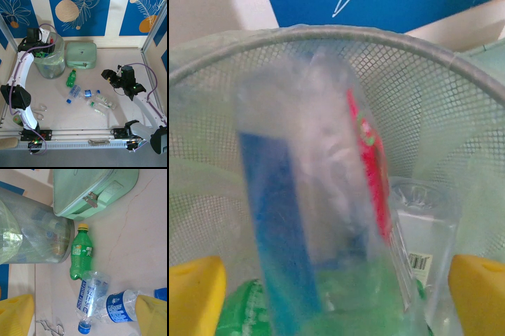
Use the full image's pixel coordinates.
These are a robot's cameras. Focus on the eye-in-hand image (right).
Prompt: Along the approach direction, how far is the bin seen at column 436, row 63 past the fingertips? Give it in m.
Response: 0.082 metres

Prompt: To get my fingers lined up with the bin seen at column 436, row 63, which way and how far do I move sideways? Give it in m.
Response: right 0.052 metres

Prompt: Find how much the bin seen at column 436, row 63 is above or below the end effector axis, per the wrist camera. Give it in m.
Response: up 0.059 metres

